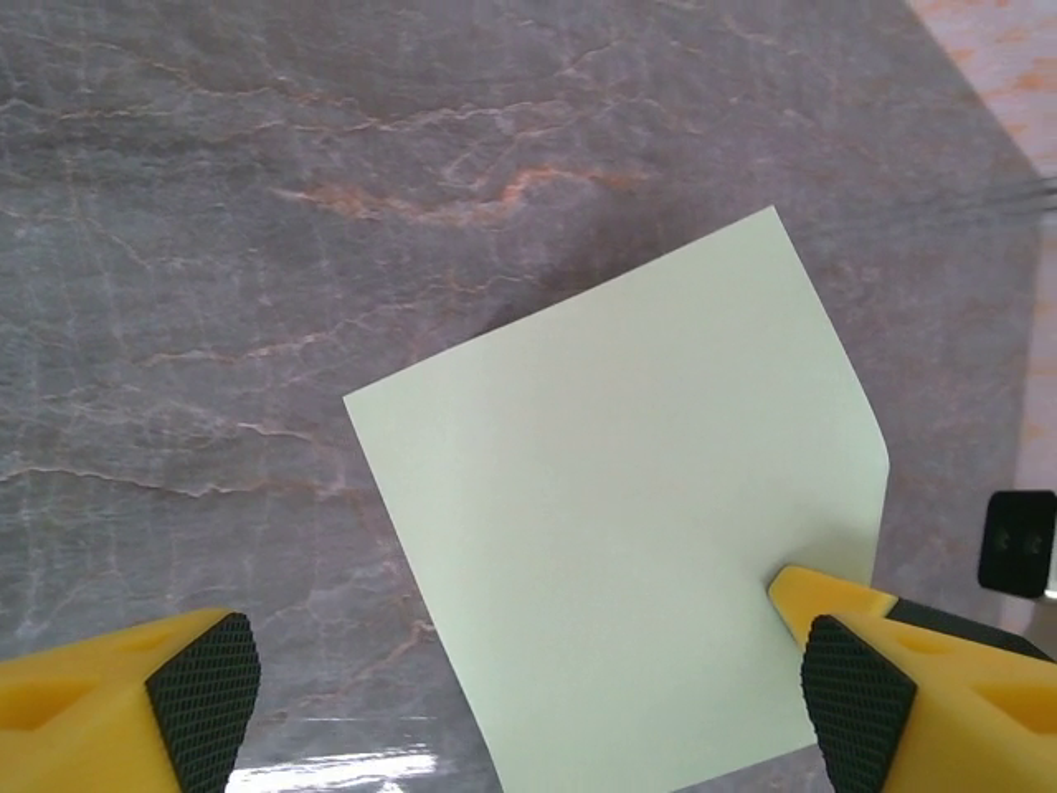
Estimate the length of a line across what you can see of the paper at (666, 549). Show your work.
Physical size ≈ 19.2 cm
Opposite edges: (562, 305), (756, 761)
Apparent size = √((756 - 562)² + (761 - 305)²) = 496 px
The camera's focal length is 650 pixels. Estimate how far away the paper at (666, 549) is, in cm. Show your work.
Distance from the camera = focal length × physical size / apparent size = 650 × 19.2 / 496 = 25.2 cm
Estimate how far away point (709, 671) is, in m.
0.246
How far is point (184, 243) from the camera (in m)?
0.200
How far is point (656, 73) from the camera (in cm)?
32.3
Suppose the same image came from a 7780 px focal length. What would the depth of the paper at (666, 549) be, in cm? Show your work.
Distance from the camera = focal length × physical size / apparent size = 7780 × 19.2 / 496 = 301.2 cm
